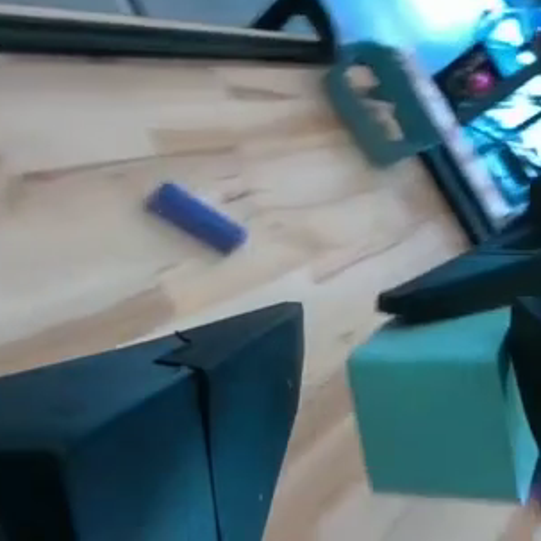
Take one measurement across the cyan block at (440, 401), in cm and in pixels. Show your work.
Actual span: about 3.6 cm
Edge pixels: (426, 325), (458, 497)
Span in the image = sqrt((458 - 426)^2 + (497 - 325)^2) = 175 px
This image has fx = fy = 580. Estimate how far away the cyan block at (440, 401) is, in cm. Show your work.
Depth = focal length * actual span / span in the image = 580 * 3.6 / 175 = 11.9 cm
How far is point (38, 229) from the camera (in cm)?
36.5
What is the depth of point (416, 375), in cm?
11.8
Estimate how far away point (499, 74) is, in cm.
268.6
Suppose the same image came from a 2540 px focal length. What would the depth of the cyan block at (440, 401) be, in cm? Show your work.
Depth = focal length * actual span / span in the image = 2540 * 3.6 / 175 = 52.3 cm
